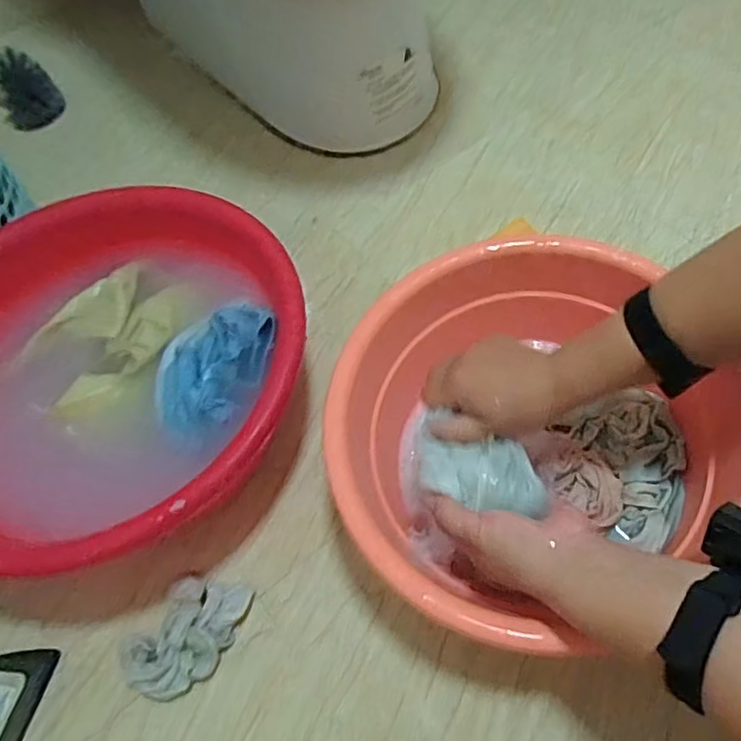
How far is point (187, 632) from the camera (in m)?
0.494
